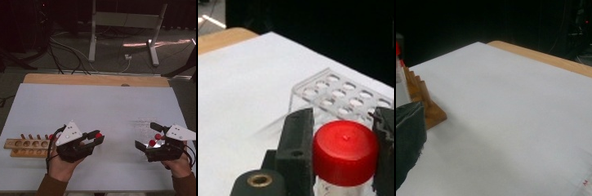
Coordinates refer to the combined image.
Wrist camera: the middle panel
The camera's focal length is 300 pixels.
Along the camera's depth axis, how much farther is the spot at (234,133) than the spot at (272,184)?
31 cm, approximately.

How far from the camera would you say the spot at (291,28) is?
The depth is 142 cm.

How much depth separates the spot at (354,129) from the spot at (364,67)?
My estimate is 108 cm.

